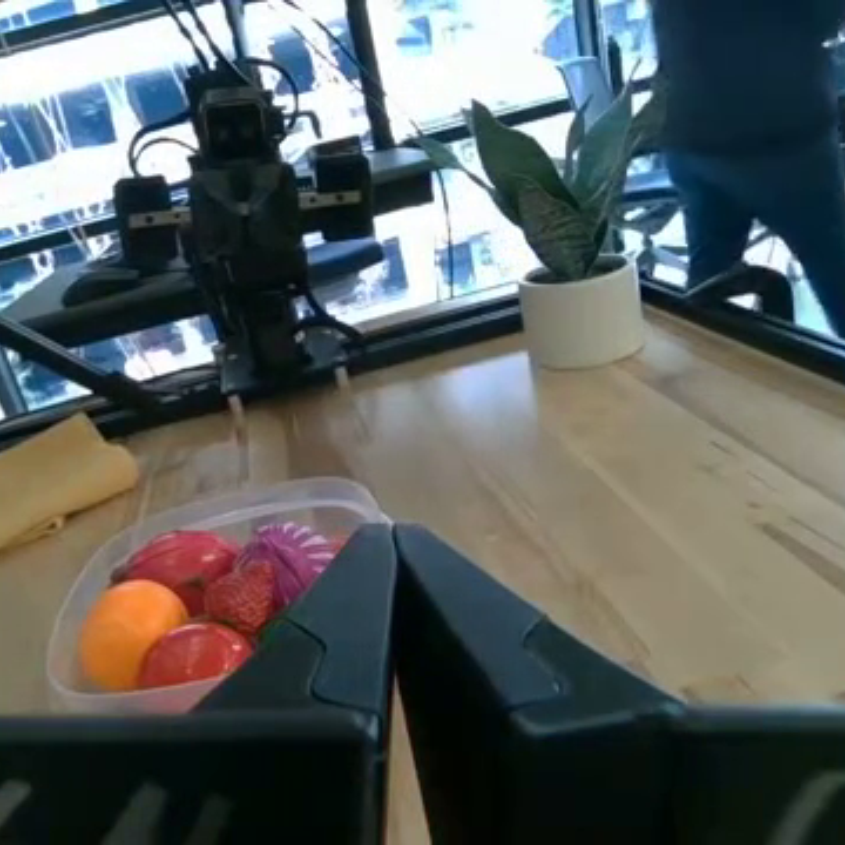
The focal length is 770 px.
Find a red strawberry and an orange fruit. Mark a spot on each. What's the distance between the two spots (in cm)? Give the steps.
Red strawberry: pixel (242, 595), depth ~ 36.0 cm
Orange fruit: pixel (137, 611), depth ~ 36.1 cm
Gap in the image plane ~ 5.1 cm
Depth gap = 36.1 - 36.0 = 0.1 cm
Straight-line distance = sqrt(gap in the image plane**2 + depth gap**2) = sqrt(5.1**2 + 0.1**2) = 5.1 cm
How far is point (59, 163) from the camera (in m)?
3.404
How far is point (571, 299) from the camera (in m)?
0.645
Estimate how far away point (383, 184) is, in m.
1.211
